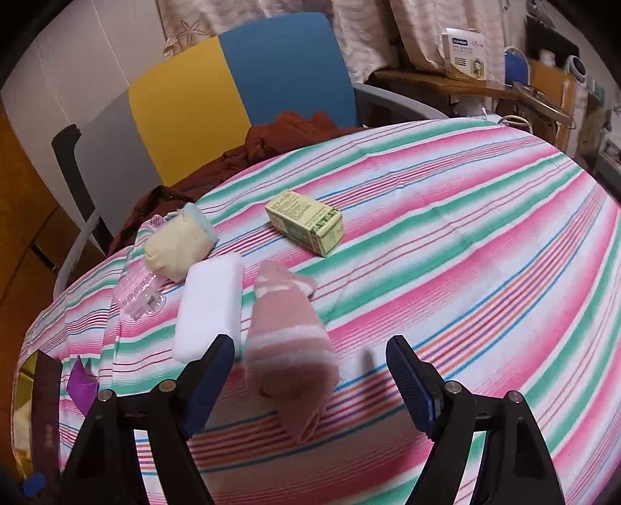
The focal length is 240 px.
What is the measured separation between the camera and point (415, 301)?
0.526 ft

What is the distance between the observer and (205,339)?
0.529 ft

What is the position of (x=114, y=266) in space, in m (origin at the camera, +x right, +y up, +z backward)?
(-0.329, 0.009, -0.304)

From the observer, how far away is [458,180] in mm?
225

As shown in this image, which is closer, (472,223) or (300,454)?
(300,454)

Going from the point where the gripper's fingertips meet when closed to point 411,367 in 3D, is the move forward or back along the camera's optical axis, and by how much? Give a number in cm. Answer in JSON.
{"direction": "back", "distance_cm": 4.5}

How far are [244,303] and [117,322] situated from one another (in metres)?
0.18

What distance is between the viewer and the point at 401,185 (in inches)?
9.39

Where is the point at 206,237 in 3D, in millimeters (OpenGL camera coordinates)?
(-104, 36, -226)

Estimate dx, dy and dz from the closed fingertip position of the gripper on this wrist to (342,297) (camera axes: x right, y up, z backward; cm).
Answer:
(2.4, 1.8, -4.9)

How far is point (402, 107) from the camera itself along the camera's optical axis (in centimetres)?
45.5

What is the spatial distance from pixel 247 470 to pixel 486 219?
0.29m

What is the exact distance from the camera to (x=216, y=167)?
2.142ft

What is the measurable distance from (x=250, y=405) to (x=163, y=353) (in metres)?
0.10

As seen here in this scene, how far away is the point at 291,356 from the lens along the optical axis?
12.1 centimetres

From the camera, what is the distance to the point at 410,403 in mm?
77

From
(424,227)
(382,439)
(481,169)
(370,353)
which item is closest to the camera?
(382,439)

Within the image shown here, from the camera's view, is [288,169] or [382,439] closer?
[382,439]

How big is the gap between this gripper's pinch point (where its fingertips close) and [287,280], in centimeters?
4.5

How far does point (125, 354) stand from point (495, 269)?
0.35 metres

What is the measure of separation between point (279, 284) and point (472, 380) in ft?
0.47

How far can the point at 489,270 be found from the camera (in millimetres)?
156

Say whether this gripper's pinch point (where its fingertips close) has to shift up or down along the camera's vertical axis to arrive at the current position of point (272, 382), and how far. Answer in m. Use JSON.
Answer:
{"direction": "down", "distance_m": 0.024}

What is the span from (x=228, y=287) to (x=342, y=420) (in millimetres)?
132

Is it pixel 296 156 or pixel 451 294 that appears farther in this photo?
pixel 296 156

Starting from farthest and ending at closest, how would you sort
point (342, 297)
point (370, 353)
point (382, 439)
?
point (342, 297) → point (370, 353) → point (382, 439)

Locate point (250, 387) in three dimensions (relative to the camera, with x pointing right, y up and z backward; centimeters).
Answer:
(-3.4, -6.8, -12.7)
